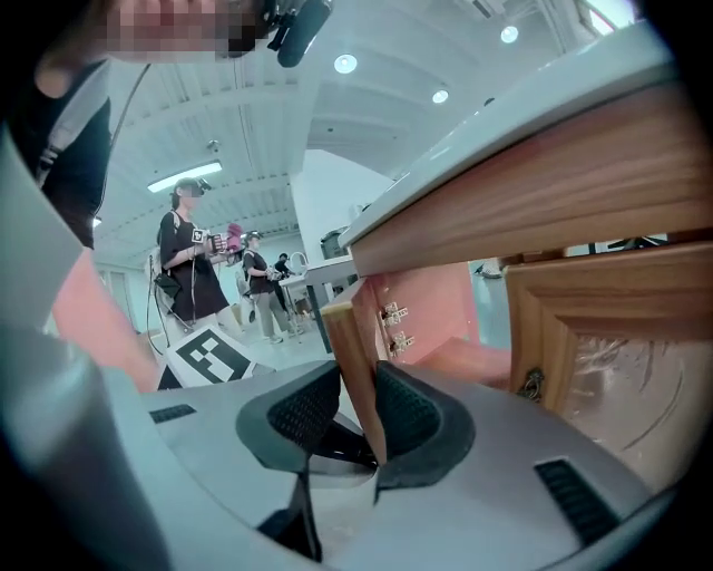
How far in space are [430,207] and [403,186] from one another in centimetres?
3.4

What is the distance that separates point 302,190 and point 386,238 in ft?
11.512

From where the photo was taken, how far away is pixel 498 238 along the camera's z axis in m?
0.100

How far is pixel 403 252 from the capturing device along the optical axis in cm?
20.7

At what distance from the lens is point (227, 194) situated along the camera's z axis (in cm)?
275.4

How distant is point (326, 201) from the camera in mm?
3555

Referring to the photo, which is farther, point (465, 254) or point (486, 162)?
point (465, 254)

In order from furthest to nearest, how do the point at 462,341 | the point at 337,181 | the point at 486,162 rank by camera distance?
1. the point at 337,181
2. the point at 462,341
3. the point at 486,162

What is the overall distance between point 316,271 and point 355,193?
3.743m

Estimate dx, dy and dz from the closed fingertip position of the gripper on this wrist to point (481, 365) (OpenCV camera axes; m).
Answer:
(0.286, 0.139, 0.190)

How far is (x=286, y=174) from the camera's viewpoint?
10.142ft

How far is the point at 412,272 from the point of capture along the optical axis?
0.403 metres

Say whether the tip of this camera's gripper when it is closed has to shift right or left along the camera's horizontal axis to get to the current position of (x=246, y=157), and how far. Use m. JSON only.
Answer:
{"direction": "left", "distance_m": 1.819}

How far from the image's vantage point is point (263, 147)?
6.858 feet

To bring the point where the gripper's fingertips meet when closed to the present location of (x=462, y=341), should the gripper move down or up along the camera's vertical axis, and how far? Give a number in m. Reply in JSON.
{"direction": "down", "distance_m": 0.123}

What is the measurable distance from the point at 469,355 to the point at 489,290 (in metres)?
1.061

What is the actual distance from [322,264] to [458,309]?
68.0cm

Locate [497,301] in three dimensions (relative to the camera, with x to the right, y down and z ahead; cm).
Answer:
(90.7, 14.7, 88.6)

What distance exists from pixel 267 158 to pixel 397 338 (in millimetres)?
3443

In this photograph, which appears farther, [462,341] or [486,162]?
[462,341]

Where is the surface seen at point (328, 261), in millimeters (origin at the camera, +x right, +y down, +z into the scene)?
(-158, -98, 936)

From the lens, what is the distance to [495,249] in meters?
0.105

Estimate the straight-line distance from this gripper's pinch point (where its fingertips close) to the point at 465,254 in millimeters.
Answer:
129

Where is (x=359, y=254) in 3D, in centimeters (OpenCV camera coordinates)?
(0.6, -4.7, 33.0)

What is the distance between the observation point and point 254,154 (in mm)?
2155

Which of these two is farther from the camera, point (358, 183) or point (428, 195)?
point (358, 183)

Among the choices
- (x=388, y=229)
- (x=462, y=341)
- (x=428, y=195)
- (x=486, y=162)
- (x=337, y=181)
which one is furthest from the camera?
(x=337, y=181)
